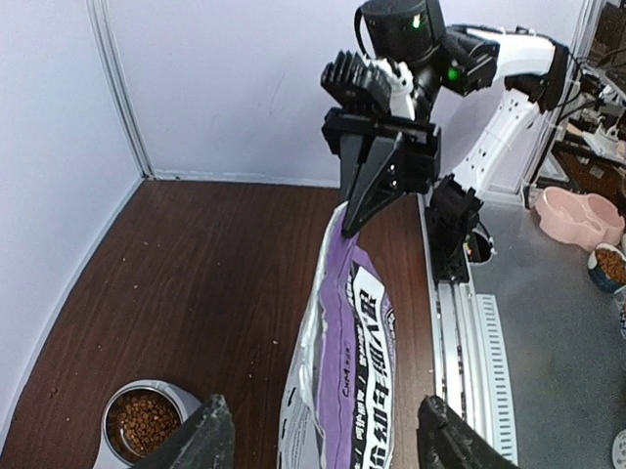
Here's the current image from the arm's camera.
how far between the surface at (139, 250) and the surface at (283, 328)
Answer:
Roughly 36.0cm.
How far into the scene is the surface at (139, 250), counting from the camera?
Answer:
About 62.0cm from the camera.
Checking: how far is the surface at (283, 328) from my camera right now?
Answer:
I'd say 51.0cm.
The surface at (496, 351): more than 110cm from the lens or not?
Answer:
No.
